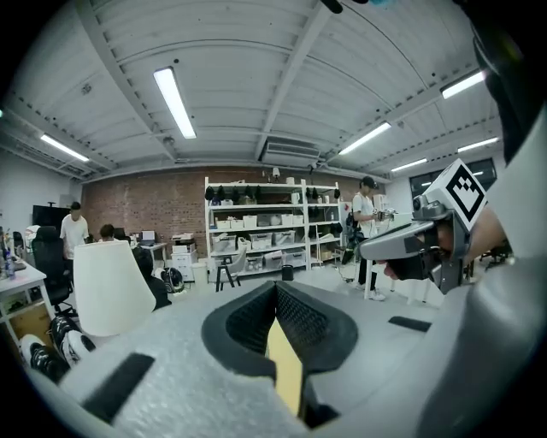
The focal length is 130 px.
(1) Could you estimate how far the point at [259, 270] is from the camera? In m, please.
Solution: 2.370 m from the camera.
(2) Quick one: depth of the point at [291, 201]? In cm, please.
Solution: 316.7 cm from the camera.
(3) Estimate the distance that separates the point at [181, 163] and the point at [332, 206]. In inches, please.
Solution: Roughly 154.2 in.
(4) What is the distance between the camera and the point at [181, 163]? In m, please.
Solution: Close to 2.562 m.
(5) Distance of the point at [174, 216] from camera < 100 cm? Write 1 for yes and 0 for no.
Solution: 0
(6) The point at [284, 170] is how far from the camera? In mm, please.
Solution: About 3340 mm.
